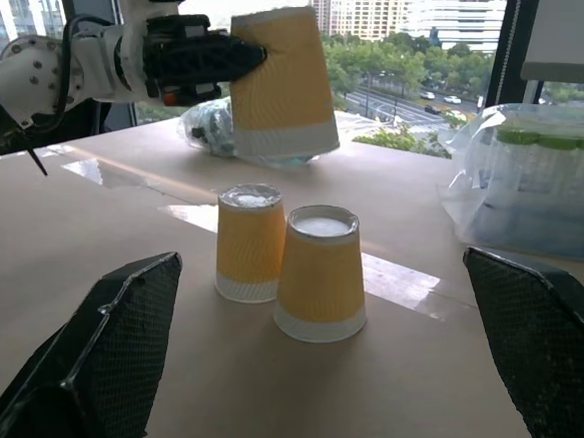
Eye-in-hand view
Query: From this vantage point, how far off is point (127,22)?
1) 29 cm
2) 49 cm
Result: 1
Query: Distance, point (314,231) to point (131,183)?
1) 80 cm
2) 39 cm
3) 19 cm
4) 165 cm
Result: 2
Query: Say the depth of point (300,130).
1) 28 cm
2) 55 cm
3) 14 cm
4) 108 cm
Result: 1
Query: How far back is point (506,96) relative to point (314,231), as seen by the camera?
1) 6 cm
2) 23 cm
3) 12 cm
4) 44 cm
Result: 4
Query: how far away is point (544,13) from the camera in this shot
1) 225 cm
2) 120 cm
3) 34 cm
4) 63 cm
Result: 4
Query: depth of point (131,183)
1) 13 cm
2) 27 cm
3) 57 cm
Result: 3
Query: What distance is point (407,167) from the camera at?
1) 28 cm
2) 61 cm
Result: 2
